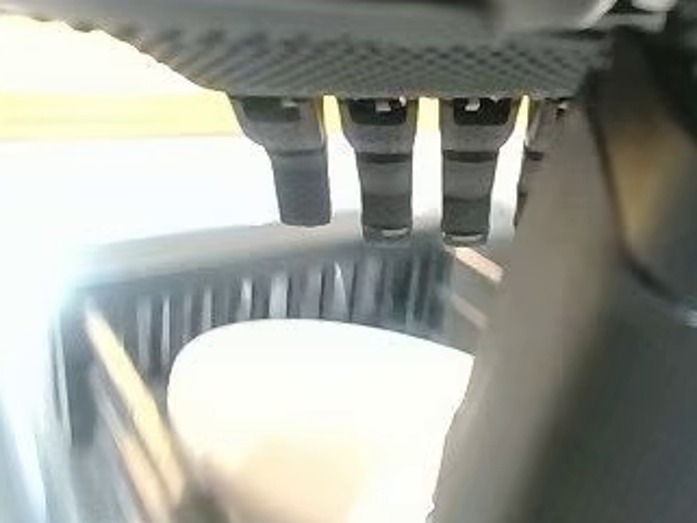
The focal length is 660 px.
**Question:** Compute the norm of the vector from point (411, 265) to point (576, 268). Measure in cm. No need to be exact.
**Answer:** 34

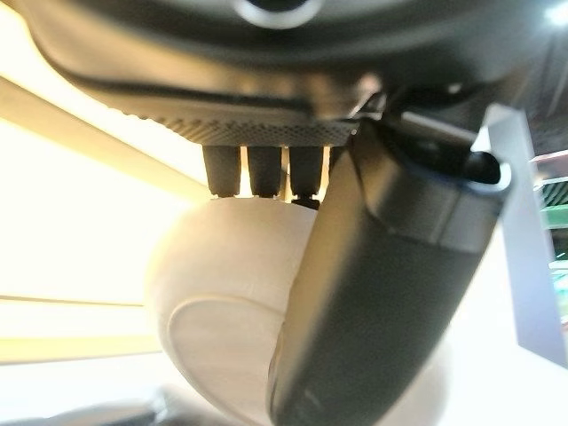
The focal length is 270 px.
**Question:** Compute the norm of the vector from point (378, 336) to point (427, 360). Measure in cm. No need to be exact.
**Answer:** 3

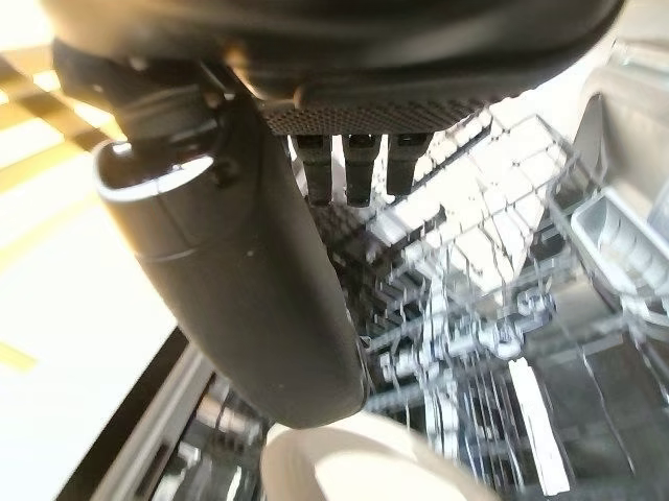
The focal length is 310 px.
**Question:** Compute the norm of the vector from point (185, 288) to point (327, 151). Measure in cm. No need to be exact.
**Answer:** 9

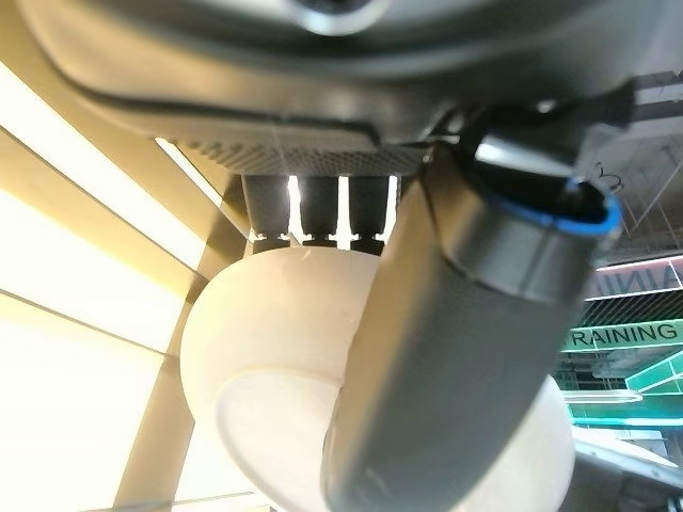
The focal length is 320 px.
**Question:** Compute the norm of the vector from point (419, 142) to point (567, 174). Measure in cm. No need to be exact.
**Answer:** 3

